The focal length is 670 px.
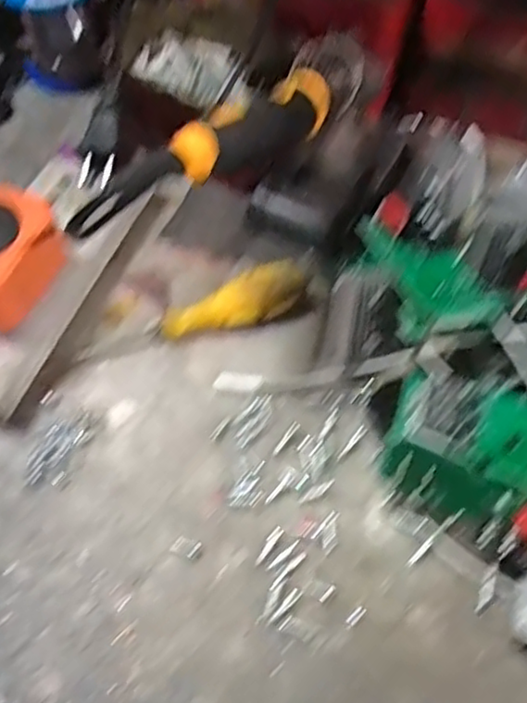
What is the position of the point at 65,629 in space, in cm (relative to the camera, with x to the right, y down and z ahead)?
(-7.9, 11.0, 26.2)

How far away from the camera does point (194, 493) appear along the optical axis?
0.295 metres

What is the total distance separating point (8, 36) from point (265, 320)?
0.297 m

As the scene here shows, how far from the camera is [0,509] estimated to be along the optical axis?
0.954ft

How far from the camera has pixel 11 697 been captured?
24.8 centimetres

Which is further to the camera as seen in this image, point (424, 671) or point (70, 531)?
point (70, 531)

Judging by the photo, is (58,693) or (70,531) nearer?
(58,693)

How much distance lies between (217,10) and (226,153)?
102mm

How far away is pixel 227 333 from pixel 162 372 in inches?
1.53

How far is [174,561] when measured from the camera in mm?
280

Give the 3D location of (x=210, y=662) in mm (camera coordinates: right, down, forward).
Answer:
(-20, 120, 257)

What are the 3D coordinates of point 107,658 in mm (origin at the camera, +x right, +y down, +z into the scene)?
(-60, 119, 257)

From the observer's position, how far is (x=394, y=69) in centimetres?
41.1

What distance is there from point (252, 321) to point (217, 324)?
18mm

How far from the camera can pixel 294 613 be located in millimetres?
264

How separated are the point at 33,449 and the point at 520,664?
22.2 cm

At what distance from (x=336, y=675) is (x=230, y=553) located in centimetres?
6.3

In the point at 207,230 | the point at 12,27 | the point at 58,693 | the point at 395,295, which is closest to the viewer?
the point at 58,693

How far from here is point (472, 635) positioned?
0.865 ft

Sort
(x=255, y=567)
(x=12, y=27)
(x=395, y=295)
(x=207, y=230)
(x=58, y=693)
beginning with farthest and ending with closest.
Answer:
(x=12, y=27)
(x=207, y=230)
(x=395, y=295)
(x=255, y=567)
(x=58, y=693)

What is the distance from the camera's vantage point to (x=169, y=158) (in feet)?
0.762

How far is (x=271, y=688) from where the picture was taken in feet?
0.824
